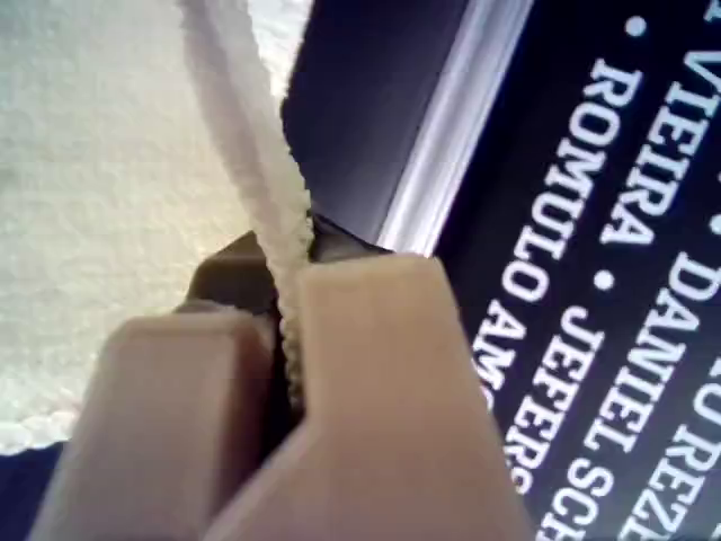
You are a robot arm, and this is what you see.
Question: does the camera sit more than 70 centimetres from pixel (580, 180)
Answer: No.

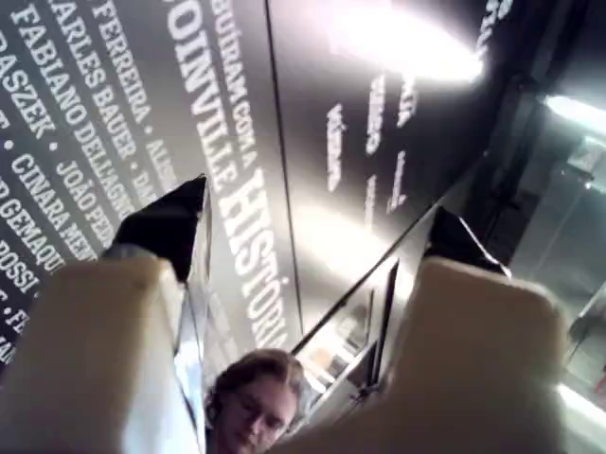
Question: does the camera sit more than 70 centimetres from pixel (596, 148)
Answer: Yes.

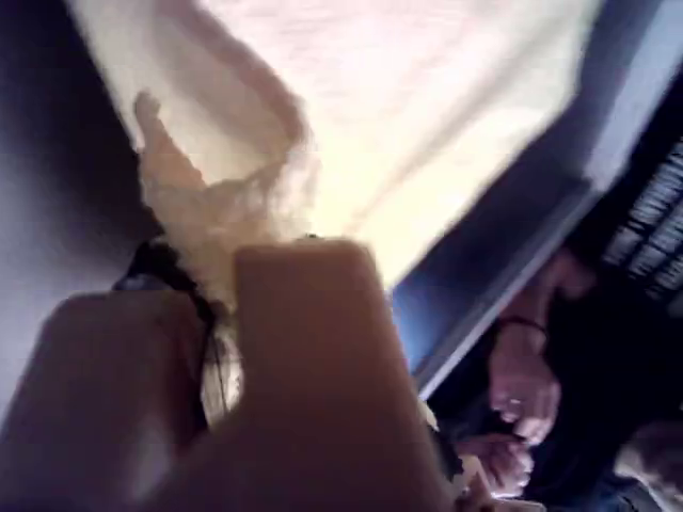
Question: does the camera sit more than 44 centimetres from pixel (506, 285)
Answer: Yes.

